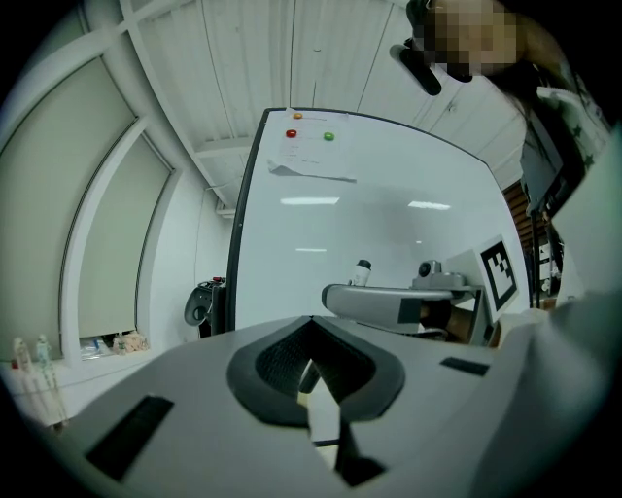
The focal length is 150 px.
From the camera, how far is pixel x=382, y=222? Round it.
28cm
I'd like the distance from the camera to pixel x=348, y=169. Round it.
31cm
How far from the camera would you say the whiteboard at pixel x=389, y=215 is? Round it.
29cm
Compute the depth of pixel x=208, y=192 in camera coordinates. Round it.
192cm
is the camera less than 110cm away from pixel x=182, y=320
no
